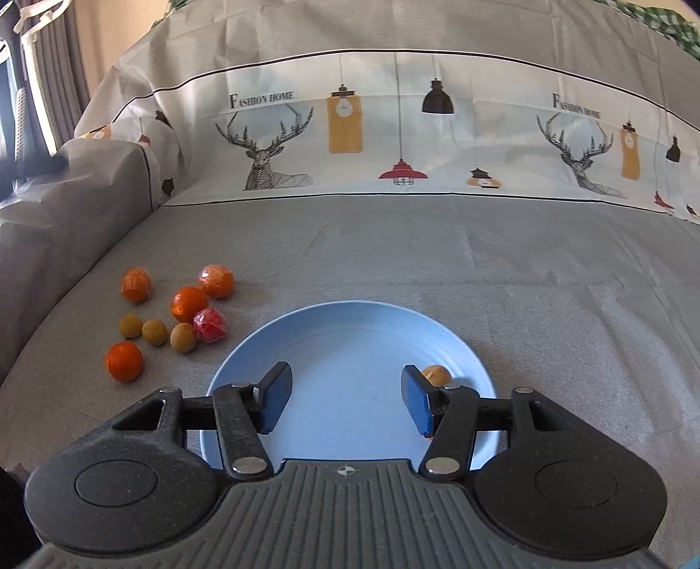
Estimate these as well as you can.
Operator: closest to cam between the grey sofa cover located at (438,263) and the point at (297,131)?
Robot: grey sofa cover located at (438,263)
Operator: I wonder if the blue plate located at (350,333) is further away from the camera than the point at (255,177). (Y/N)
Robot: N
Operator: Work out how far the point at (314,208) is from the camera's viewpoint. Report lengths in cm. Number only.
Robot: 46.2
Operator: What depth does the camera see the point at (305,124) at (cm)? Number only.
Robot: 53.6
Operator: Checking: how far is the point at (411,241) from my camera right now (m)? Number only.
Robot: 0.379
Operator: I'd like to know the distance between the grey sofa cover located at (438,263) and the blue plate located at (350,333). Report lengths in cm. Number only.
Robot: 13.9
